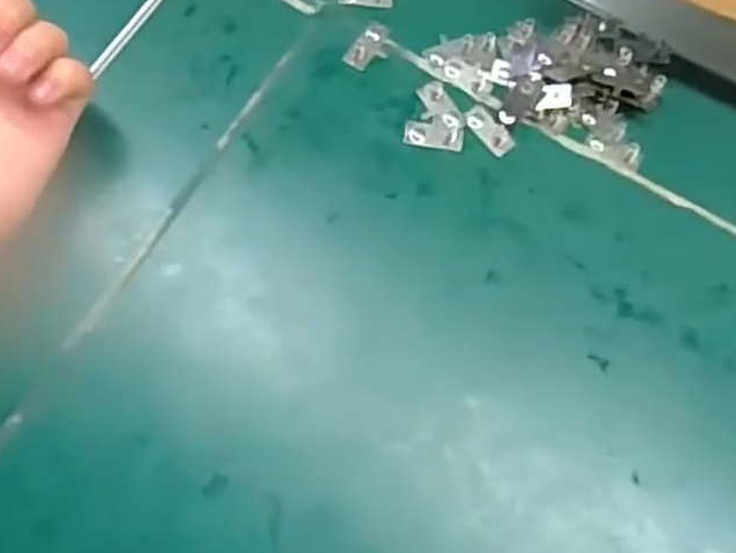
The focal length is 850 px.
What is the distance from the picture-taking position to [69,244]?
38.5 cm

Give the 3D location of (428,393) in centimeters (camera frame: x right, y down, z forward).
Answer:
(2.6, 5.2, 38.8)

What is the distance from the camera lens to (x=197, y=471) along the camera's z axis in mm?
368

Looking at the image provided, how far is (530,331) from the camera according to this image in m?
0.402

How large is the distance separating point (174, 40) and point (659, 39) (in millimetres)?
254

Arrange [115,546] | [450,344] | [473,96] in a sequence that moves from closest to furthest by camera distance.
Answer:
[115,546], [450,344], [473,96]

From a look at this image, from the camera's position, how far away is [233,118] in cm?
42.1

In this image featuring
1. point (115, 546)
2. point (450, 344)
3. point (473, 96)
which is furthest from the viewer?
point (473, 96)

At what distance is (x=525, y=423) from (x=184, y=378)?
0.504 feet

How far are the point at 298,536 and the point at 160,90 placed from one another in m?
0.225

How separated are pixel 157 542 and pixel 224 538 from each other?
0.095ft

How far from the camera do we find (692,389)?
39.6 cm

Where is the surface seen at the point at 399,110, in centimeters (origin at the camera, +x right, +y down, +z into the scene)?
(1.6, -8.5, 43.0)

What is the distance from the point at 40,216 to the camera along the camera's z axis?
38.4cm

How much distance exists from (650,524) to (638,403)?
5.1 cm

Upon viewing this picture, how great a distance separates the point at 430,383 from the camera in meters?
0.389

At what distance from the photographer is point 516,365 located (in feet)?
1.300

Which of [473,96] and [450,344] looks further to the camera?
[473,96]

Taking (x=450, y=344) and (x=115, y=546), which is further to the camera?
(x=450, y=344)

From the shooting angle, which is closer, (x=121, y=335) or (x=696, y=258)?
(x=121, y=335)

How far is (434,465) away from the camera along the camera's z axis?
378mm

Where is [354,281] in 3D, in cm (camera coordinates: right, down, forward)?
(-0.7, 0.2, 39.9)

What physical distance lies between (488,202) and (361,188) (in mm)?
62
